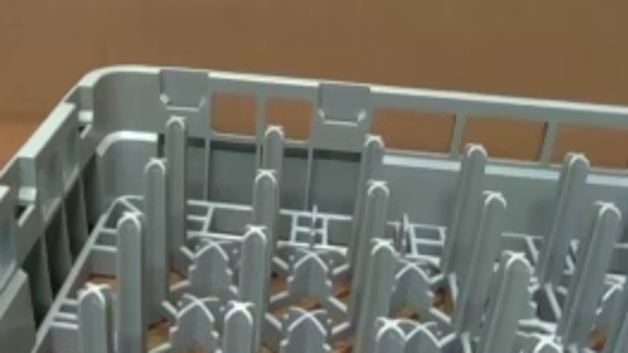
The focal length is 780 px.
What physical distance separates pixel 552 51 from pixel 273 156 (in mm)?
261

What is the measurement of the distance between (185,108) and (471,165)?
0.17 m

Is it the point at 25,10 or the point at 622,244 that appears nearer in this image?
the point at 622,244

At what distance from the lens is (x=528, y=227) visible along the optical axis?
0.48 metres

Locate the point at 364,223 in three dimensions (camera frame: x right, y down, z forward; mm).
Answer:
(27, 26, 438)

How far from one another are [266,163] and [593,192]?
18.6 centimetres

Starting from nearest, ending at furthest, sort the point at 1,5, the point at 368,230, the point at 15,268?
the point at 15,268, the point at 368,230, the point at 1,5

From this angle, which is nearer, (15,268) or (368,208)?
(15,268)

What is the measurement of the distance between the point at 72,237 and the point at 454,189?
0.22m

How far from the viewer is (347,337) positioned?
0.40 metres

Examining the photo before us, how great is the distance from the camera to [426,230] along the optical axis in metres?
0.47

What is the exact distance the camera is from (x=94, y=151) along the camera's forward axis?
0.44 metres

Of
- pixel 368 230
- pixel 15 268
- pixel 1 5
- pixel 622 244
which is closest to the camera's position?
pixel 15 268

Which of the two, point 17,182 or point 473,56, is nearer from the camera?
point 17,182

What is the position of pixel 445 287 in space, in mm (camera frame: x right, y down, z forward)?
(72, 62, 448)

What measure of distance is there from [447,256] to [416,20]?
21.3 centimetres

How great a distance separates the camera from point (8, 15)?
0.58 metres

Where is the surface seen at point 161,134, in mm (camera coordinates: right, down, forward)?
(-94, -26, 469)

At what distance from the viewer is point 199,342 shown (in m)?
0.37

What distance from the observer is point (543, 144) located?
467 mm

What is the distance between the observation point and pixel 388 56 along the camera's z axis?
1.960ft

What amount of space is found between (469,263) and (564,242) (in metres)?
0.08

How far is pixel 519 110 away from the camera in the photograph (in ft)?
1.48
